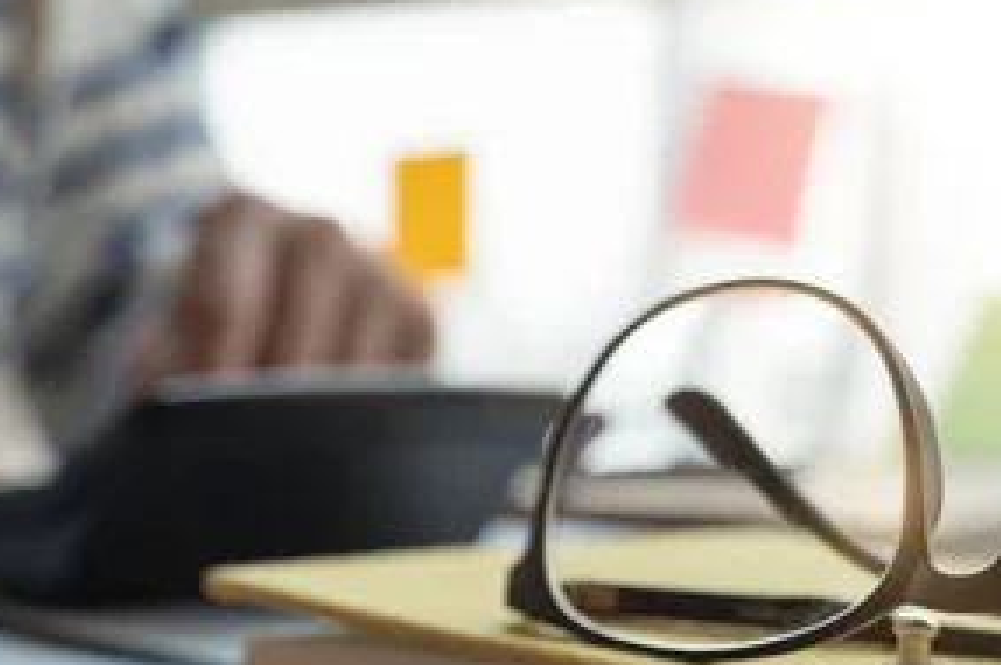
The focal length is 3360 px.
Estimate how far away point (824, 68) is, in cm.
160.9
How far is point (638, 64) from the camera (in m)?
1.692
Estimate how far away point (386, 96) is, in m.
1.820
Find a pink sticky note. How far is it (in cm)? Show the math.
Pixel: (750, 162)
Endpoints: (715, 232), (782, 92)
Apparent size = √((782 - 715)² + (232 - 92)²) = 155 px
Real size ≈ 7.6 cm
Distance from the camera = focal length · real size / apparent size = 3360 · 7.6 / 155 = 164.7 cm
